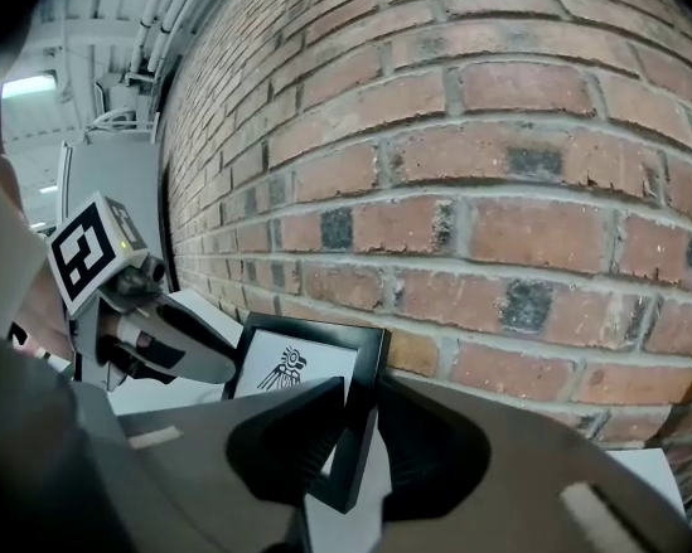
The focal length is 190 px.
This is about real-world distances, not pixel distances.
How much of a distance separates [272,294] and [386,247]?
20.5 centimetres

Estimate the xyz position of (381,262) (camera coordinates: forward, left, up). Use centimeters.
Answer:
(17.3, -3.2, 1.3)

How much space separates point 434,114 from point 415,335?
194mm

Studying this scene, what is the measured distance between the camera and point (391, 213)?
157 mm

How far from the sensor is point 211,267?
46.8cm

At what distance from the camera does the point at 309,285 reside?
9.34 inches

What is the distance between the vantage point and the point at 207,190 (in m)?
0.41

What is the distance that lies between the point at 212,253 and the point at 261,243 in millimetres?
261

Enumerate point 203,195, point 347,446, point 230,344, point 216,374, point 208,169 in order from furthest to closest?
point 203,195, point 208,169, point 230,344, point 216,374, point 347,446

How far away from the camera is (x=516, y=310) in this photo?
11.0 cm

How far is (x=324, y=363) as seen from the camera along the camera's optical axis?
4.73 inches

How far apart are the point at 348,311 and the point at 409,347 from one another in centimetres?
7.5

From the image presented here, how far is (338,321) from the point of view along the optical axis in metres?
0.22

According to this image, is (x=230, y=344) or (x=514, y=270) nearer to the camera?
(x=514, y=270)

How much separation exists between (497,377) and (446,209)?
15.1cm

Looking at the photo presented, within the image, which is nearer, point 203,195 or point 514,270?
point 514,270

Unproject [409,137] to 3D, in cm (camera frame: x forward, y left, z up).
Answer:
(13.4, -5.0, 11.6)

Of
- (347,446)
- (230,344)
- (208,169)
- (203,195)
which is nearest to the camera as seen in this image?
(347,446)

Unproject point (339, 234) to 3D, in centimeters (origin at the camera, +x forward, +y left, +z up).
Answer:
(19.4, 0.7, 4.3)

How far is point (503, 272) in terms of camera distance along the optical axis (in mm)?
113

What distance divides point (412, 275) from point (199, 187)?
0.60 m

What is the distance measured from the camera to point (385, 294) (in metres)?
0.18

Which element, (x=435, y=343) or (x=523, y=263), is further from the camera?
(x=435, y=343)
